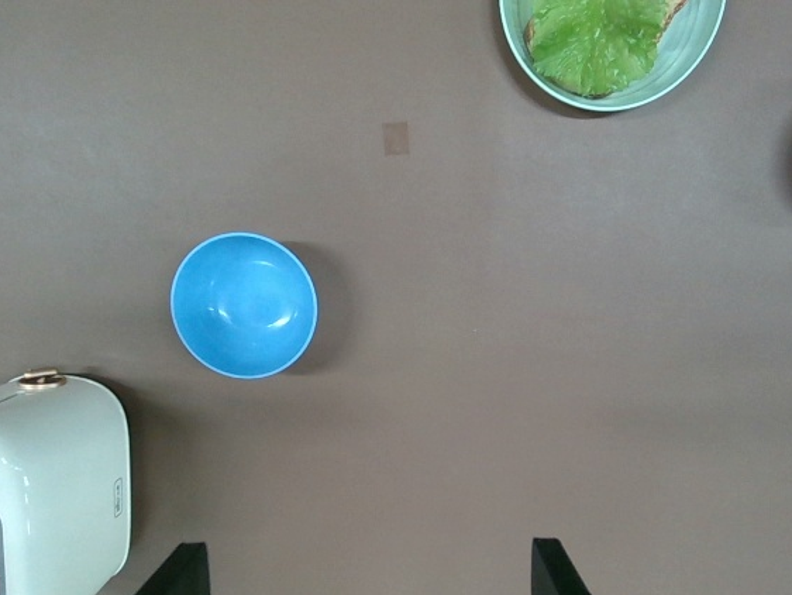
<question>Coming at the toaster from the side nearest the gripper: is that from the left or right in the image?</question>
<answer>Right.</answer>
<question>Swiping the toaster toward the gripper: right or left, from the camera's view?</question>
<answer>Right.</answer>
